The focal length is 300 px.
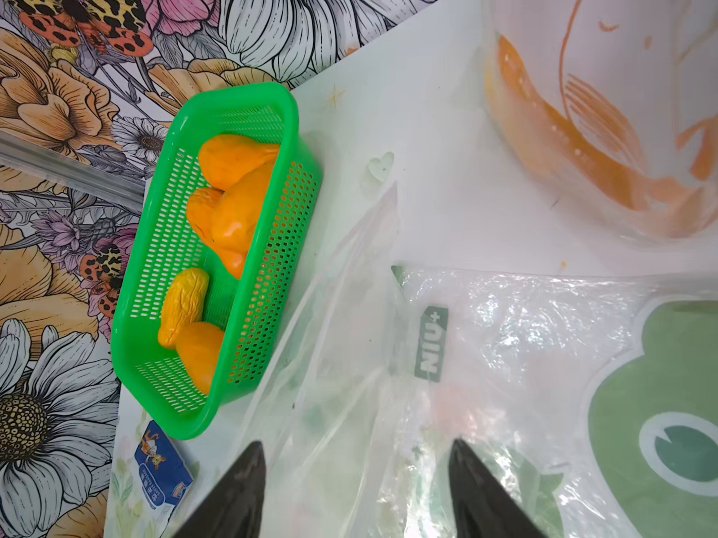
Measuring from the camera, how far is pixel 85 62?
1.371 feet

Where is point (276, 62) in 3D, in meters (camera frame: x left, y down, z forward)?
(0.117, -0.272, 0.436)

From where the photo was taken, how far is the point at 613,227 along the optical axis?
9.12 inches

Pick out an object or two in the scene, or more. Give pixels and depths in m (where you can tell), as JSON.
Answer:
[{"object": "small blue carton", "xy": [161, 470], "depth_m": 0.413}, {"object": "clear zip-top bag", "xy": [515, 335]}]

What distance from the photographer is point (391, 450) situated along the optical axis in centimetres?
28.5

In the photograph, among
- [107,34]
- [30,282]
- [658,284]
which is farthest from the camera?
[30,282]

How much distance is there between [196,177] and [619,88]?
19.53 inches

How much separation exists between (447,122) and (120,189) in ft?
2.306

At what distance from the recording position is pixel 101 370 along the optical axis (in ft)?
1.928

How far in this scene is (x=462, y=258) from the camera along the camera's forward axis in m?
0.285

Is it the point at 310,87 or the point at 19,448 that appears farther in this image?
the point at 19,448

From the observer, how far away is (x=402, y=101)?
1.161 feet

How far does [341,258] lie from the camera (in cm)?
35.9

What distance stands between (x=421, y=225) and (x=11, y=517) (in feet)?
2.503

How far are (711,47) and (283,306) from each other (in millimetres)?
367

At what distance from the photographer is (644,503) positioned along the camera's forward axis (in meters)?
0.193

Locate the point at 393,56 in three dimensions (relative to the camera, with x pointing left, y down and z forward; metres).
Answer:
(-0.041, -0.237, 0.372)
